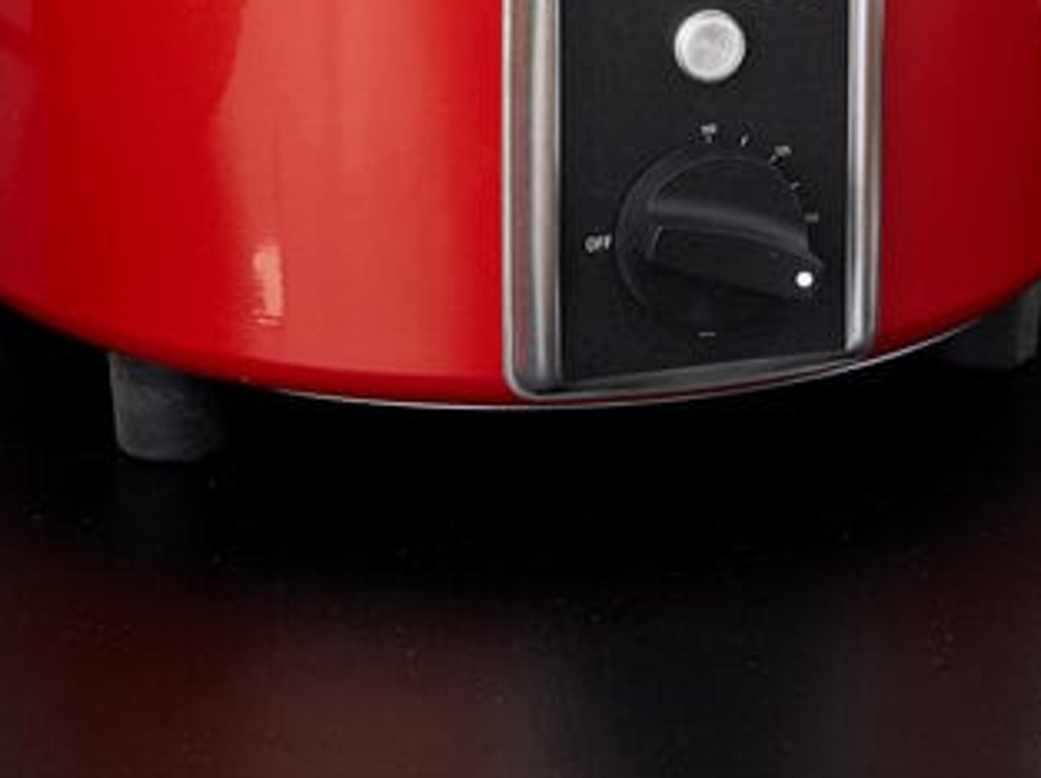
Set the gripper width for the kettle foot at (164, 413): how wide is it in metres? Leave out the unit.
0.02
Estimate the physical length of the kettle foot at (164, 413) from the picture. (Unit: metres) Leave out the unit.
0.03
